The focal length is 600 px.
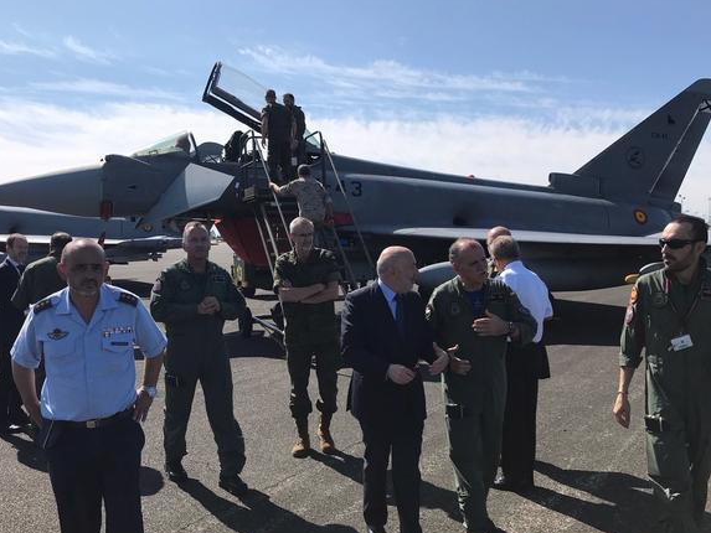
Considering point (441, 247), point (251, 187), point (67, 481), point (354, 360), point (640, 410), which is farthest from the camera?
point (441, 247)

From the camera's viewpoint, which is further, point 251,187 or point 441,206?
point 441,206

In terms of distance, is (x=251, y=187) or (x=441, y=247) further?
(x=441, y=247)

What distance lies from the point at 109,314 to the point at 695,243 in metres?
2.92

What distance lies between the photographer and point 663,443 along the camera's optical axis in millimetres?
3021

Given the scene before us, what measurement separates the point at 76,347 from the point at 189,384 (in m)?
1.69

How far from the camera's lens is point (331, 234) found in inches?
408

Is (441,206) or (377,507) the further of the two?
(441,206)

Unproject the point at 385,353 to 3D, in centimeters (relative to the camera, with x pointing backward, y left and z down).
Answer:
(-329, -16, 48)

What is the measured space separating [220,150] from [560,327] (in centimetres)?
761

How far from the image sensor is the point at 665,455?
9.85 feet

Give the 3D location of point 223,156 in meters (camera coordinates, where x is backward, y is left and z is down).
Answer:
(-11.99, 2.61, -2.18)

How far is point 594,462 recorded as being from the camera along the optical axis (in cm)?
477

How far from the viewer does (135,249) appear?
71.2 ft

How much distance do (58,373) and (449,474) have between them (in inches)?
117

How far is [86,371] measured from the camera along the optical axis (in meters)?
2.76

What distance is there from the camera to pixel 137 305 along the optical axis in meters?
2.98

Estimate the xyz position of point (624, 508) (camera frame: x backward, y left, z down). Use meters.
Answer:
(-3.96, -1.79, 1.61)

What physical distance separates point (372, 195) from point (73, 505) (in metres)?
10.4

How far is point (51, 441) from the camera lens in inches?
108

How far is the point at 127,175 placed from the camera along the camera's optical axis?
11663 mm

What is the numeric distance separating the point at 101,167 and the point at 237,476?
9.19 m

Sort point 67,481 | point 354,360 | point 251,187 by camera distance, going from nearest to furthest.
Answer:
point 67,481
point 354,360
point 251,187
